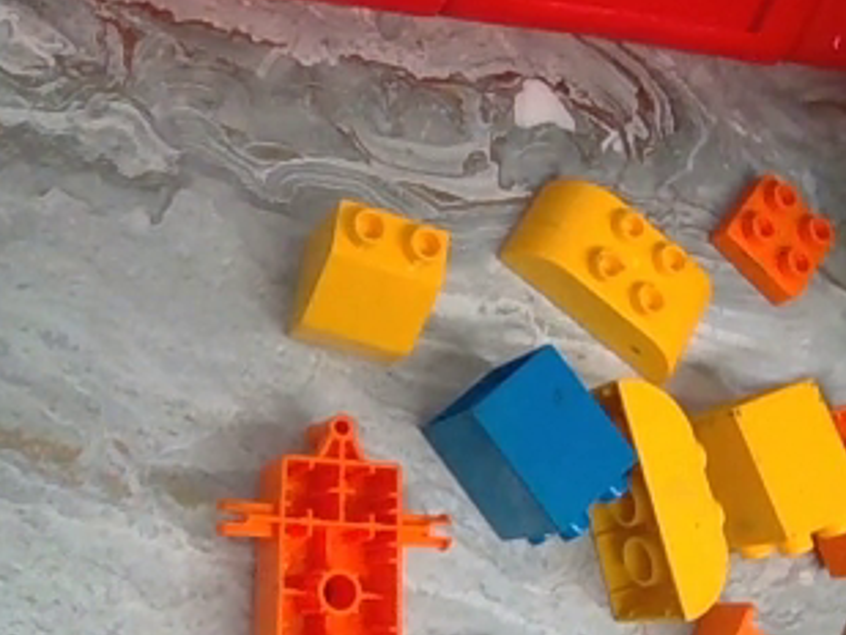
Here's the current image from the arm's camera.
Question: Holding the camera still, in which sideways direction must the orange brick at (773, 239) be moved to be centred in the image?
Answer: left

Question: is the orange brick at (773, 239) narrow enough for a gripper opening of 0.85 inches? (yes/no)
Answer: No

